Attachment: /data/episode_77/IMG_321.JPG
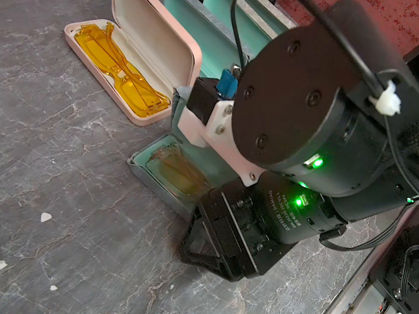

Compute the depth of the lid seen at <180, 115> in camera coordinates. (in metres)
It's roughly 0.27 m from the lens.
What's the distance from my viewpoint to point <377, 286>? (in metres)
That's 0.33 m.
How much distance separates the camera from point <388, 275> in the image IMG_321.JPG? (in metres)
Approximately 0.34 m.
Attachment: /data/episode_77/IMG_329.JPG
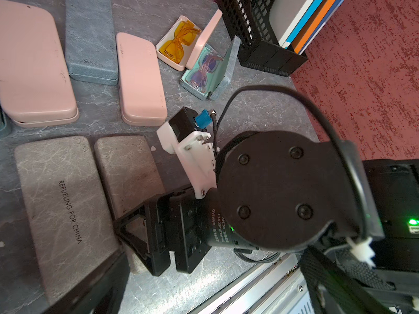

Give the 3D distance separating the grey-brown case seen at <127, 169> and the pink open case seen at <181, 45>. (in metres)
The distance is about 0.31 m.
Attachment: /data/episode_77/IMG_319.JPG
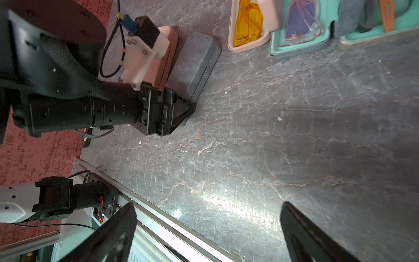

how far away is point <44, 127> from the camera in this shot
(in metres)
Looks like 0.15 m.
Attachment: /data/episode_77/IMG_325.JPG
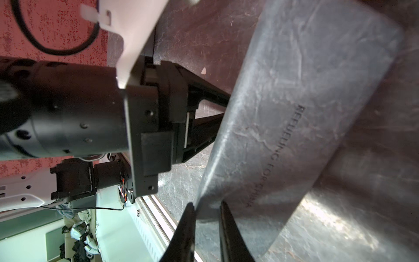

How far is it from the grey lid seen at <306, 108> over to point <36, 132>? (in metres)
Roughly 0.14 m in a straight line.
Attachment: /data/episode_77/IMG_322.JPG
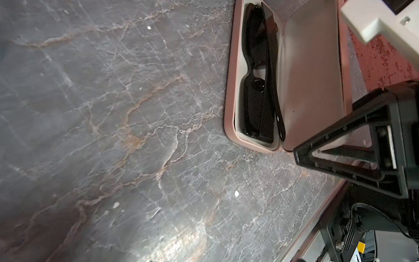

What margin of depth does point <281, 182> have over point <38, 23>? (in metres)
Close to 0.10 m.
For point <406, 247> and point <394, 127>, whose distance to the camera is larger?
Point <406, 247> is deeper.
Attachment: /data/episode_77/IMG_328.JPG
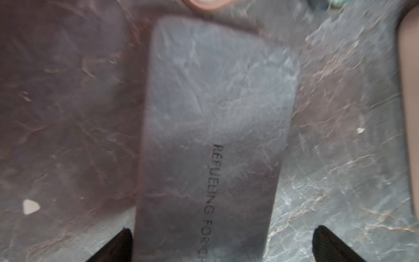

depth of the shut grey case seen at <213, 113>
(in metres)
0.08 m, roughly.
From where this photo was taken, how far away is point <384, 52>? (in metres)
About 0.12 m.
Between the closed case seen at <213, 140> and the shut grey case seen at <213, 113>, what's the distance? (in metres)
Looks like 0.01 m.
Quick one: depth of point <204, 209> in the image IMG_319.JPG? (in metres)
It's about 0.24 m away.
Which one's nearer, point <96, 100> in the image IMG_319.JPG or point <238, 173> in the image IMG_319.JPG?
Point <96, 100> in the image IMG_319.JPG, it seems.
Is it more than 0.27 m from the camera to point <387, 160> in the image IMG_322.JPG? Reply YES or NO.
NO.
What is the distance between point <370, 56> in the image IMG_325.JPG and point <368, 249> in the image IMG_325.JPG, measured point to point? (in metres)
Around 0.12 m, point to point.
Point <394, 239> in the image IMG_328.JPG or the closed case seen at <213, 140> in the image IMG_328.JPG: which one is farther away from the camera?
Point <394, 239> in the image IMG_328.JPG.
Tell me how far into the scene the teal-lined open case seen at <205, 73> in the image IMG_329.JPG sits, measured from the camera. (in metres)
It's 0.43 m away.
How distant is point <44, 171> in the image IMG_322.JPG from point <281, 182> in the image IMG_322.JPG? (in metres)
My estimate is 0.21 m.
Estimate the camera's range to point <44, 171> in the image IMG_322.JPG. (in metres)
Close to 0.13 m.
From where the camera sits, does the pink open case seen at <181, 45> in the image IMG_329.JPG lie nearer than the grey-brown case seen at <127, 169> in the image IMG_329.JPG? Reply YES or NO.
NO.
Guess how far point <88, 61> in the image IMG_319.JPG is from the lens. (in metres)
Estimated at 0.13 m.
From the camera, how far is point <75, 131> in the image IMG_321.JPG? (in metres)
0.36 m from the camera.
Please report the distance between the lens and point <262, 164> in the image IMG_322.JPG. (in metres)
Point <262, 164> in the image IMG_322.JPG sits about 0.23 m away.
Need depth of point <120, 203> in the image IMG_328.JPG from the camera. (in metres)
0.12 m.
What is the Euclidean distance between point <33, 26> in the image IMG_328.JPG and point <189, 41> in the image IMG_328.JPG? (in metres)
They're about 0.08 m apart.
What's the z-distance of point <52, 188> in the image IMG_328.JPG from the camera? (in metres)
Somewhere near 0.11 m.
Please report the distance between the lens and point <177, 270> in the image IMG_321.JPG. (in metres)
Its depth is about 0.29 m.
